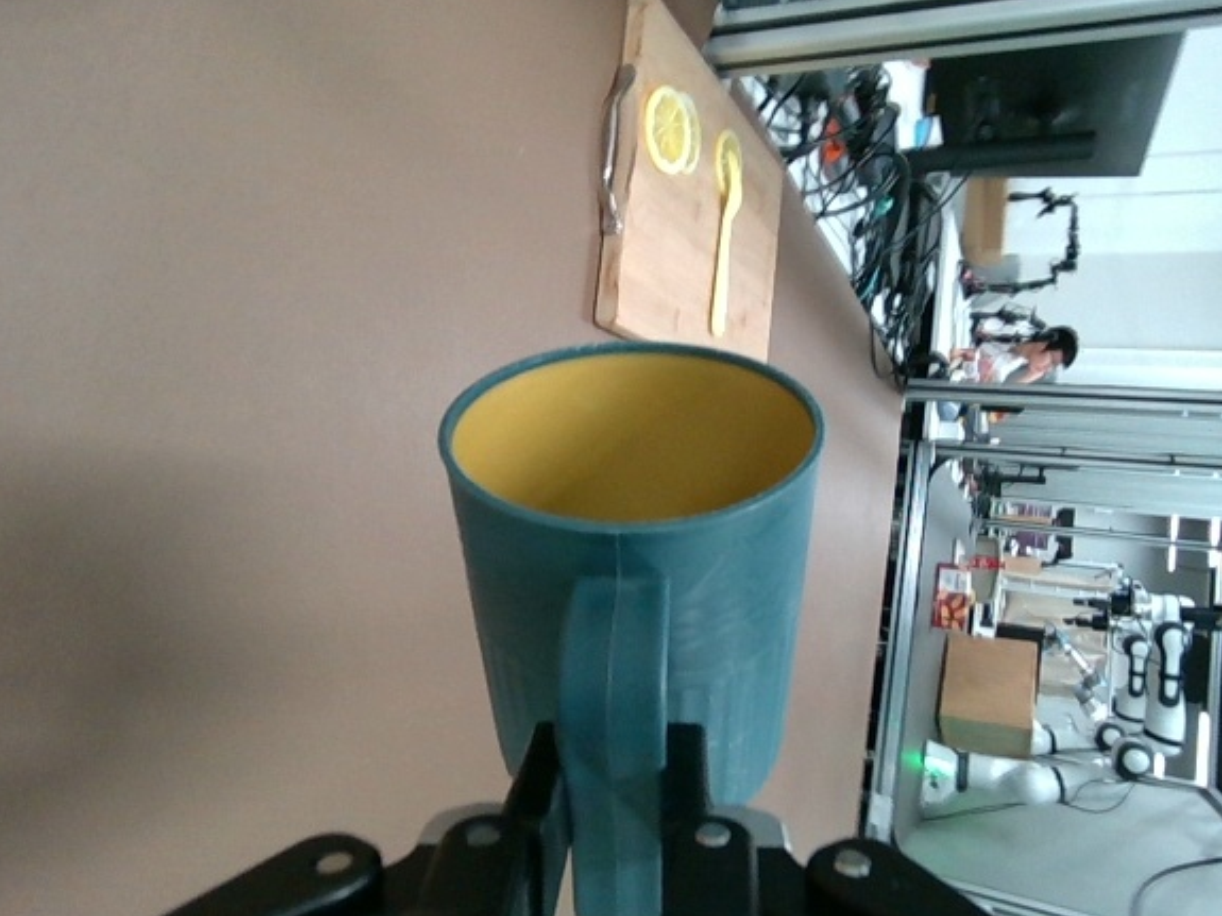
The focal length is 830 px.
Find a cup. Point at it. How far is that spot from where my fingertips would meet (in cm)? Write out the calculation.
Where the fingertips would meet: at (616, 768), depth: about 16.4 cm
Cup: at (630, 555), depth: about 14.1 cm
Ahead = object depth - fingertip depth = 14.1 - 16.4 = -2.3 cm
Right of the fingertips: about 0.4 cm
Down from the fingertips: about -4.6 cm
Distance = sqrt(ahead^2 + right^2 + down^2) = sqrt((-2.3)^2 + 0.4^2 + (-4.6)^2) = 5.2 cm
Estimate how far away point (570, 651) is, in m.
0.132
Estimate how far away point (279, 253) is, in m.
0.326
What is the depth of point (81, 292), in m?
0.260
